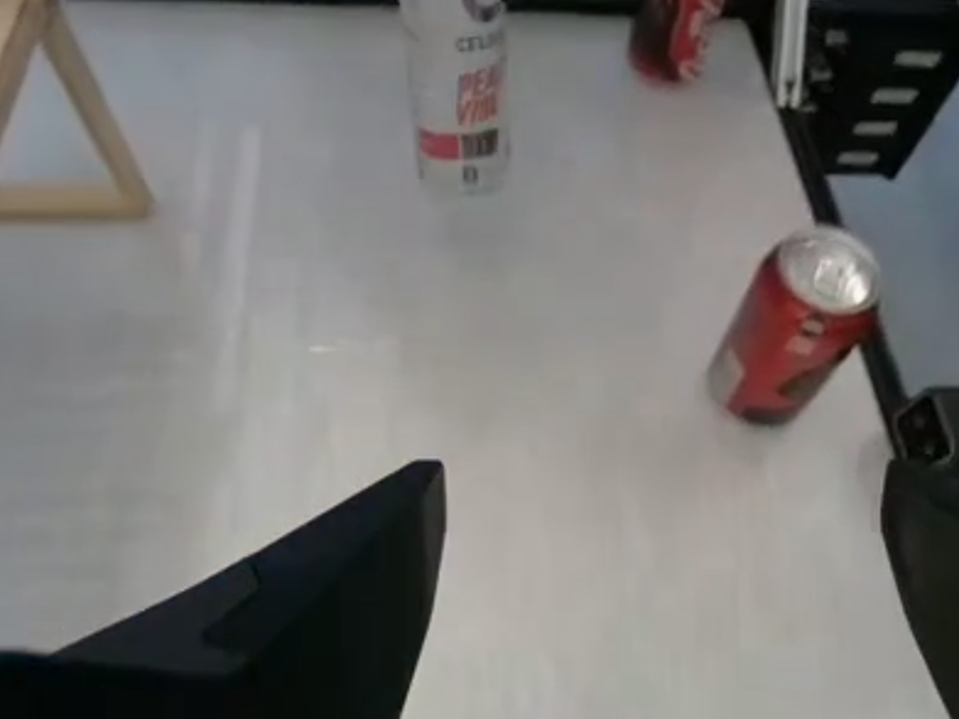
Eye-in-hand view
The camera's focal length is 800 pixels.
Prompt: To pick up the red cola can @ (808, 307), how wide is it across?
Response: About 60 mm.

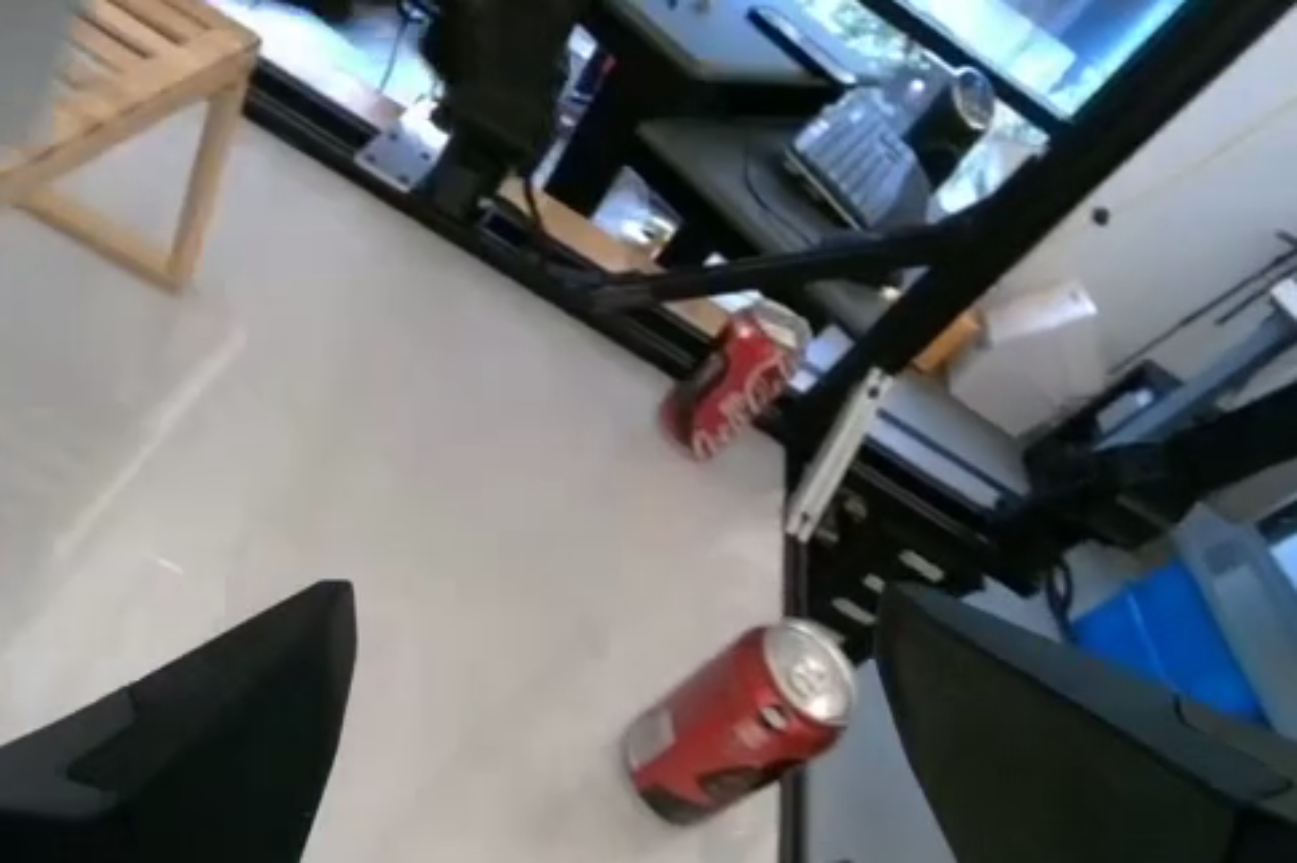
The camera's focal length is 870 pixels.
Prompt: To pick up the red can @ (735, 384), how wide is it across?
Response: About 56 mm.

